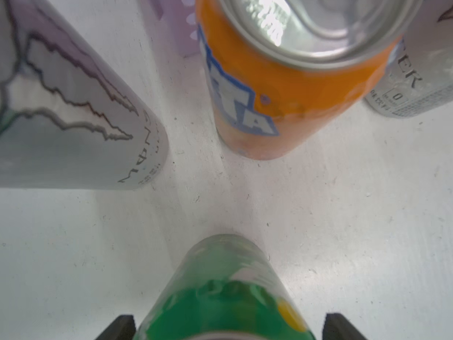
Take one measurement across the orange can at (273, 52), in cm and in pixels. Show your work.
Actual size: about 5.0 cm
Edge pixels: (201, 52), (390, 52)
Size in the image = 390 - 201 = 189 px
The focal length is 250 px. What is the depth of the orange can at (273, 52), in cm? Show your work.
Distance = focal length * actual size / size in the image = 250 * 5.0 / 189 = 6.6 cm
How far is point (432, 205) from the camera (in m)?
0.174
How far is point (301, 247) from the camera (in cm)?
17.4
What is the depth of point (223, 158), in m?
0.175
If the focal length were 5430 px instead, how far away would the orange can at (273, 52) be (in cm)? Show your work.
Distance = focal length * actual size / size in the image = 5430 * 5.0 / 189 = 143.7 cm
